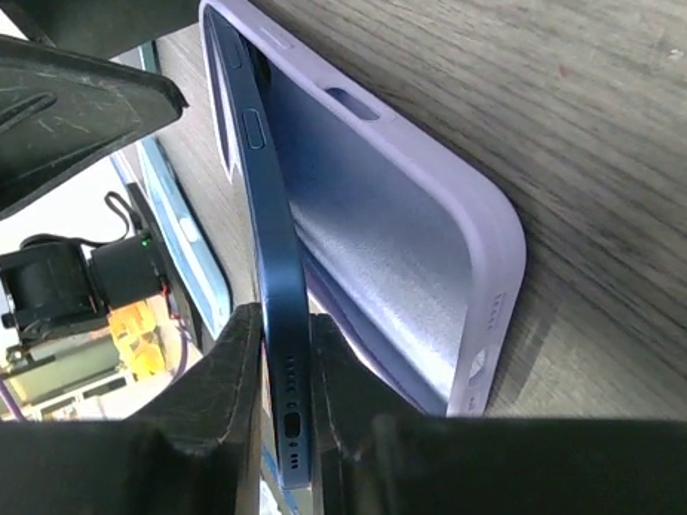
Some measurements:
Which one is farther, camera-wise: the surface at (438,129) or the surface at (373,402)?
(A) the surface at (373,402)
(B) the surface at (438,129)
B
Distance of the surface at (55,165) relative to the surface at (217,269)?
(A) 12.4 cm
(B) 27.6 cm
(C) 18.5 cm
C
Need the closer of the surface at (55,165) and the surface at (324,333) to the camera.
(A) the surface at (324,333)
(B) the surface at (55,165)
A
The surface at (217,269) is how far from the camera?
(A) 12.2 cm
(B) 25.1 cm
(C) 35.9 cm
(D) 17.5 cm
C
